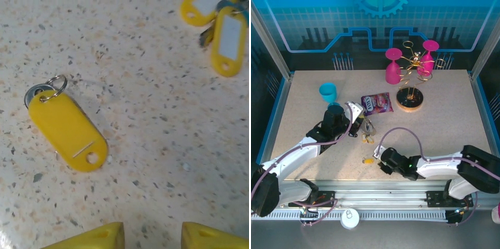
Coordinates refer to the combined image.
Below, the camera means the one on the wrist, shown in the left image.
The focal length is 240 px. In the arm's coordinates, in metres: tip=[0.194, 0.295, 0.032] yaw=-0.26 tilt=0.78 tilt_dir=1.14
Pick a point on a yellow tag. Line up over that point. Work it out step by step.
Yellow tag: at (65, 129)
Going straight down, the gripper lands at: (144, 231)
Gap right in the image ≈ -0.042 m
Gap up in the image ≈ 0.049 m
Image right, in the arm's axes = (cos(yaw), sin(yaw)) = (cos(-0.26), sin(-0.26)) = (0.966, -0.257)
Image up, in the arm's axes = (-sin(yaw), cos(yaw)) = (0.257, 0.966)
Move = gap right × image right + gap up × image up = -0.042 × (0.966, -0.257) + 0.049 × (0.257, 0.966) = (-0.028, 0.058) m
Goal = tip + move = (0.194, 0.295) + (-0.028, 0.058) = (0.166, 0.353) m
Length of the move = √((-0.028)² + 0.058²) = 0.064 m
Already lined up (within 0.02 m)? 0.064 ≥ 0.02, so no
